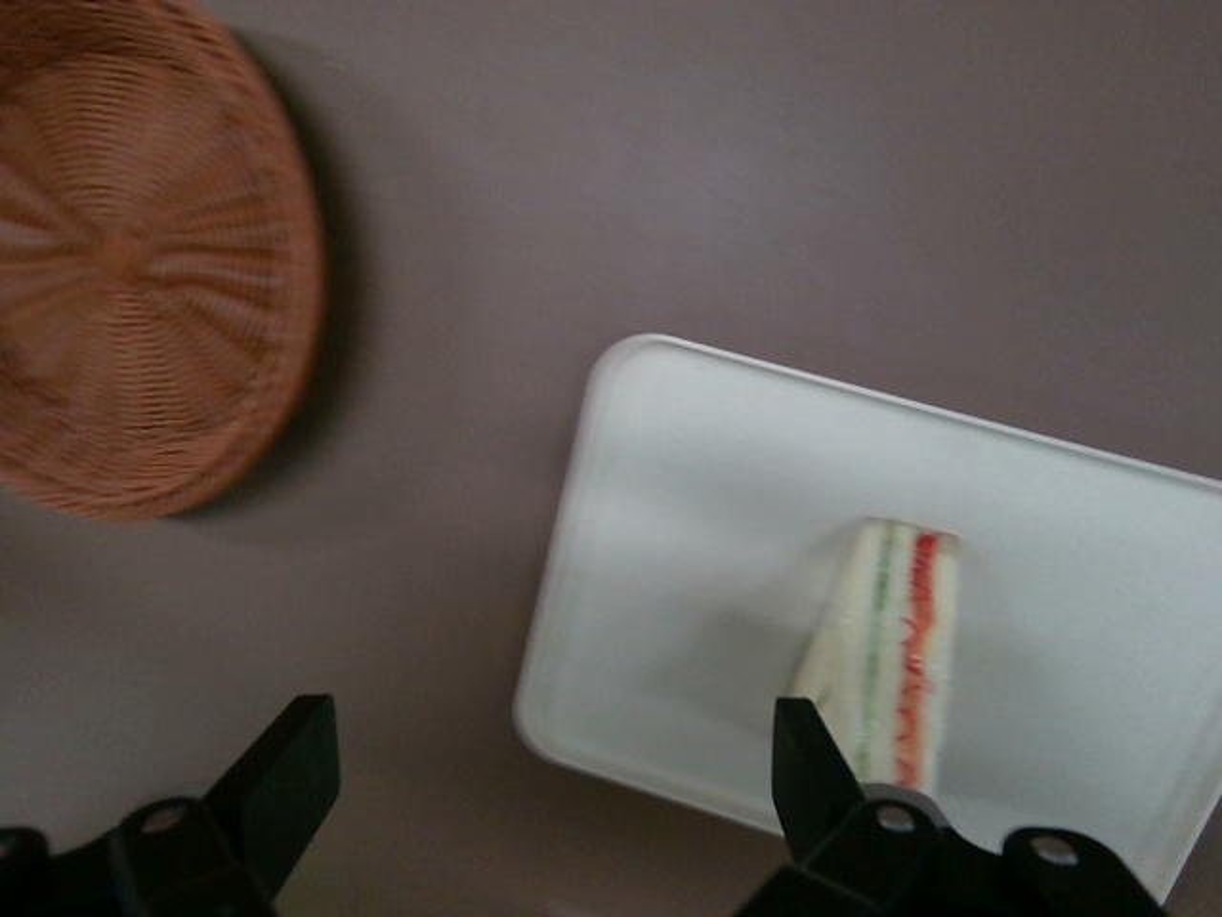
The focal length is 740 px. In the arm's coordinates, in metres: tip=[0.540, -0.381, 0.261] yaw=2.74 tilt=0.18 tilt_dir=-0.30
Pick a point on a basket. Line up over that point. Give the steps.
Basket: pixel (134, 251)
Where the gripper would land: (673, 479)
Gap right in the image ≈ -0.311 m
Gap up in the image ≈ 0.129 m
Image right, in the arm's axes = (cos(yaw), sin(yaw)) = (cos(2.74), sin(2.74)) = (-0.920, 0.391)
Image up, in the arm's axes = (-sin(yaw), cos(yaw)) = (-0.391, -0.920)
Move = gap right × image right + gap up × image up = -0.311 × (-0.920, 0.391) + 0.129 × (-0.391, -0.920) = (0.236, -0.240) m
Goal = tip + move = (0.540, -0.381) + (0.236, -0.240) = (0.776, -0.621) m
Length of the move = √(0.236² + (-0.240)²) = 0.337 m
Lined up to begin with (within 0.02 m)? 0.337 ≥ 0.02, so no
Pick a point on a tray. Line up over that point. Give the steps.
Tray: pixel (707, 497)
Where the gripper would land: (673, 479)
Gap right in the image ≈ 0.019 m
Gap up in the image ≈ -0.011 m
Image right, in the arm's axes = (cos(yaw), sin(yaw)) = (cos(2.74), sin(2.74)) = (-0.920, 0.391)
Image up, in the arm's axes = (-sin(yaw), cos(yaw)) = (-0.391, -0.920)
Move = gap right × image right + gap up × image up = 0.019 × (-0.920, 0.391) + (-0.011) × (-0.391, -0.920) = (-0.013, 0.018) m
Goal = tip + move = (0.540, -0.381) + (-0.013, 0.018) = (0.527, -0.363) m
Length of the move = √((-0.013)² + 0.018²) = 0.022 m
Lined up to begin with (within 0.02 m)? 0.022 ≥ 0.02, so no
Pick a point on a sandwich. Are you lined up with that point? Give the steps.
Sandwich: pixel (888, 640)
Where the gripper would land: (673, 479)
Gap right in the image ≈ 0.108 m
Gap up in the image ≈ -0.066 m
Image right, in the arm's axes = (cos(yaw), sin(yaw)) = (cos(2.74), sin(2.74)) = (-0.920, 0.391)
Image up, in the arm's axes = (-sin(yaw), cos(yaw)) = (-0.391, -0.920)
Move = gap right × image right + gap up × image up = 0.108 × (-0.920, 0.391) + (-0.066) × (-0.391, -0.920) = (-0.074, 0.103) m
Goal = tip + move = (0.540, -0.381) + (-0.074, 0.103) = (0.466, -0.278) m
Length of the move = √((-0.074)² + 0.103²) = 0.127 m
Lined up (within 0.02 m)? 0.127 ≥ 0.02, so no
